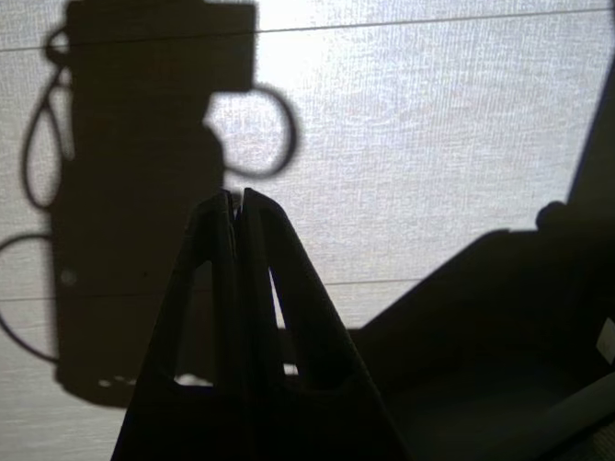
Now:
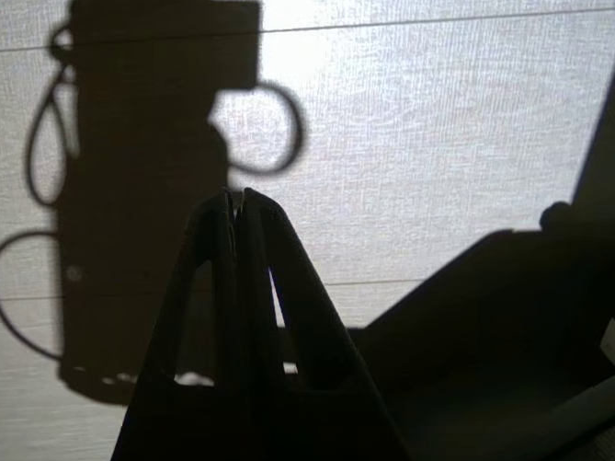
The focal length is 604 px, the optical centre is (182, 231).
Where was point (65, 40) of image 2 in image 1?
[61, 42]
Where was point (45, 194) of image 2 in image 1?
[41, 195]
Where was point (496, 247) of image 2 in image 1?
[493, 246]
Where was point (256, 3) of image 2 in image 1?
[252, 4]
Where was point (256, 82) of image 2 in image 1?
[252, 84]
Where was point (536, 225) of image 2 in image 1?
[532, 225]
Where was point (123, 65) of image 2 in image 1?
[120, 66]
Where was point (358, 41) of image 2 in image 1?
[354, 42]
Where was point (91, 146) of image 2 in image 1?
[86, 149]
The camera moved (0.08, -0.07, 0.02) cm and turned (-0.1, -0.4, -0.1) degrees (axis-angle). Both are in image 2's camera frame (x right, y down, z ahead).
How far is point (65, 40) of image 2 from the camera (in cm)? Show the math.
In image 1: (61, 42)
Lens distortion: small
Corrected for the turn = (61, 42) rotated by (0.1, 0.4, 0.1) degrees = (66, 41)
Disparity in x = 66 - 65 = 1 px, too small to triangulate
Depth ≈ 40.9 cm
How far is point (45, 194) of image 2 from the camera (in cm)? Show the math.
In image 1: (41, 195)
Lens distortion: small
Corrected for the turn = (41, 195) rotated by (0.1, 0.4, 0.1) degrees = (45, 194)
Disparity in x = 45 - 45 = 0 px, too small to triangulate
Depth ≈ 45.3 cm
